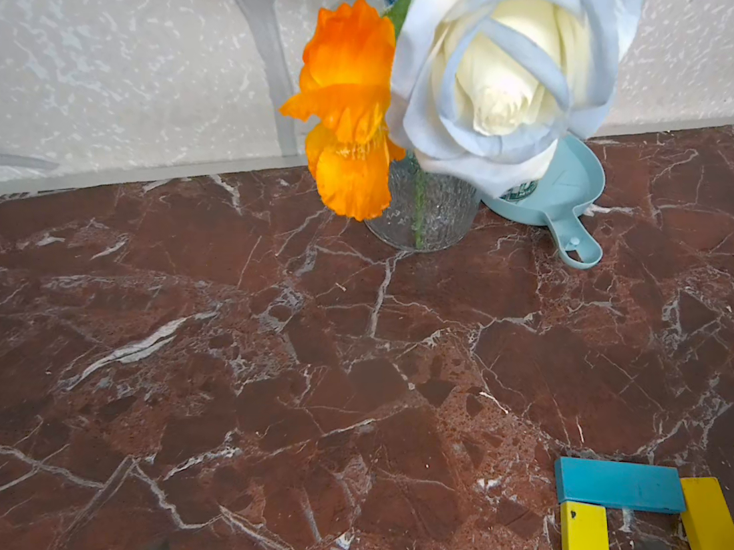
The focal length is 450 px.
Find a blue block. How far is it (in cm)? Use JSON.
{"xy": [611, 484], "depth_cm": 33.2}
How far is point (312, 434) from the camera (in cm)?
35.1
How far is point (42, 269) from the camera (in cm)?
41.0
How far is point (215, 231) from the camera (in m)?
0.45
